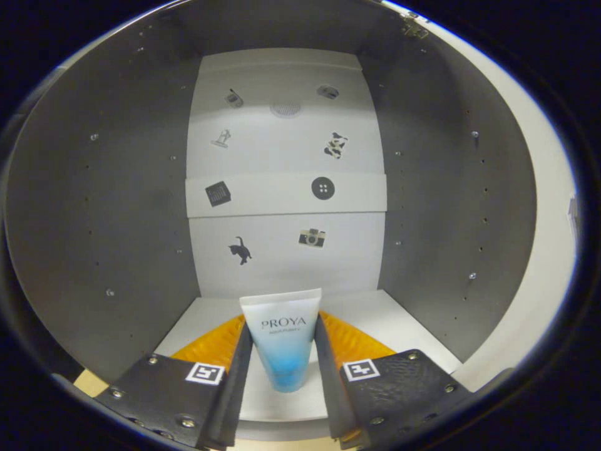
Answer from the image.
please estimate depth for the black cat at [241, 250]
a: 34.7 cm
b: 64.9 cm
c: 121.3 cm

a

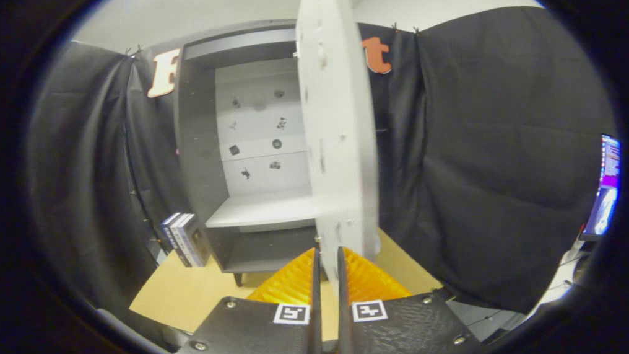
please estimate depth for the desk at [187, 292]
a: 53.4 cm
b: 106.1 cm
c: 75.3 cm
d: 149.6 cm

a

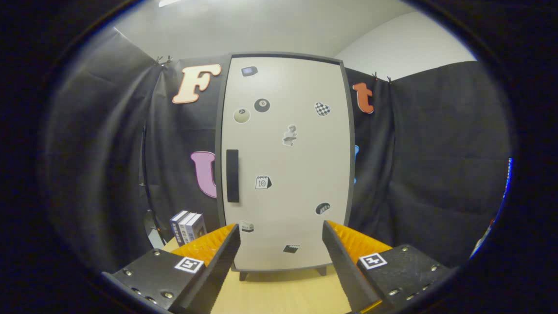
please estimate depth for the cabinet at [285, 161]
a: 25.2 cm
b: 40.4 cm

b

